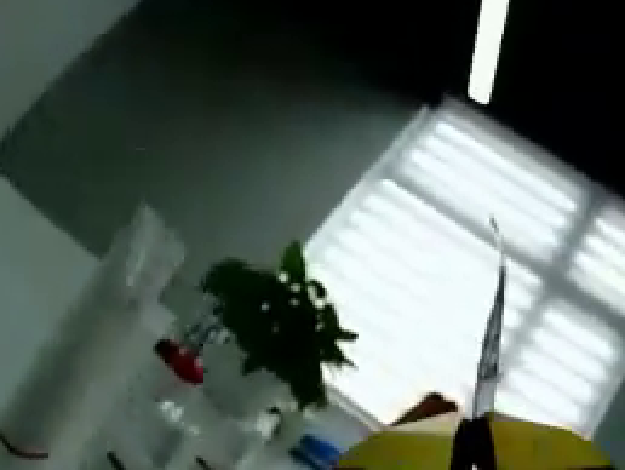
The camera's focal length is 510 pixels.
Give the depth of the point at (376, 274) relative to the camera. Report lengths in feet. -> 8 feet
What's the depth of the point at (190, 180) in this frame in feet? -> 9 feet
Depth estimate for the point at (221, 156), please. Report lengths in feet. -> 9 feet
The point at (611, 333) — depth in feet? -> 7 feet
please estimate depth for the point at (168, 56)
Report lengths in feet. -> 11 feet
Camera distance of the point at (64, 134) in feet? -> 10 feet
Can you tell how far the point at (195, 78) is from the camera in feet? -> 10 feet
